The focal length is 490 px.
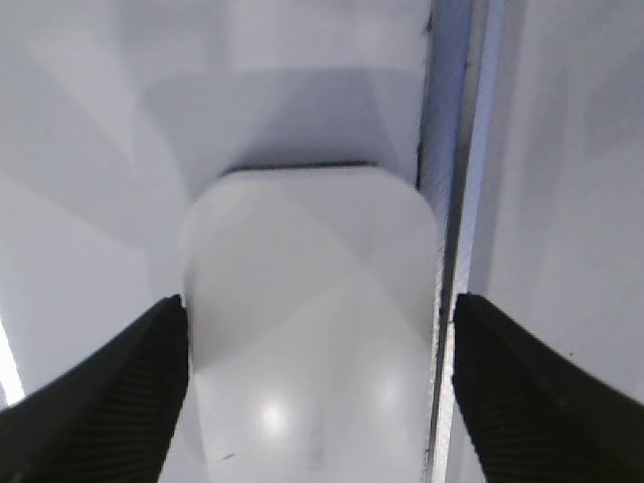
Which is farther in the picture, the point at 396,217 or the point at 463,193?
the point at 463,193

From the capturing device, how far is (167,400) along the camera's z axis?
106mm

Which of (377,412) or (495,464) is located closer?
(495,464)

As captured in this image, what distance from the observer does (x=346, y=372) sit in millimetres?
131

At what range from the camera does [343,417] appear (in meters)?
0.136

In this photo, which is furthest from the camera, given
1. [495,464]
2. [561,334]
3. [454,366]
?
[561,334]

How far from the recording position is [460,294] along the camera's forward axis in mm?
118

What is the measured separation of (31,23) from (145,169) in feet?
0.141

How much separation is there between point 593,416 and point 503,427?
25 millimetres

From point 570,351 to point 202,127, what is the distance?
0.149 metres

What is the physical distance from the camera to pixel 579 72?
5.46 inches

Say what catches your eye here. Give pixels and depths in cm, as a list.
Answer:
- flat white plastic eraser (312, 323): 12.7 cm

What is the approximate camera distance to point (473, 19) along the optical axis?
0.128 metres

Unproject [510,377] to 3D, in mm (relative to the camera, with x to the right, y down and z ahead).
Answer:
(33, 28, 88)

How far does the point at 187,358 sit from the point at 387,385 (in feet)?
0.175

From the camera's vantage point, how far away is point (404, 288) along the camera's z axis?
0.127 m

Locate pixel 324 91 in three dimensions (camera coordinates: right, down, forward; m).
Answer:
(0.000, -0.035, 0.131)

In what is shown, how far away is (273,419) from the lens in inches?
5.31
